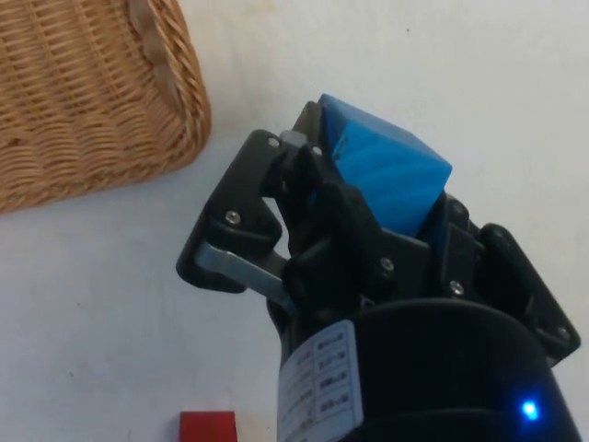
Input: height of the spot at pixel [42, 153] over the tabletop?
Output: 2.2 cm
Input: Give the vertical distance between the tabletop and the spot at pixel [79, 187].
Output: 3.3 cm
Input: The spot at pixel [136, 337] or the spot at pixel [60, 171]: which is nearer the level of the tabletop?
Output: the spot at pixel [136, 337]
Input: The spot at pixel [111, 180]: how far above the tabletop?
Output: 3.6 cm
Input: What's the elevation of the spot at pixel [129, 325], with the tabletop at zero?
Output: 0.0 cm
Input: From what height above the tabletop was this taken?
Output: 38.2 cm
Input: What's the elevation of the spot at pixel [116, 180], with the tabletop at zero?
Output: 3.6 cm
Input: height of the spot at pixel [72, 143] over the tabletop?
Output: 2.3 cm
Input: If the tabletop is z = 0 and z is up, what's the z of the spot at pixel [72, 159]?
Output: 2.8 cm
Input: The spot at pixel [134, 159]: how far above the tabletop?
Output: 3.9 cm
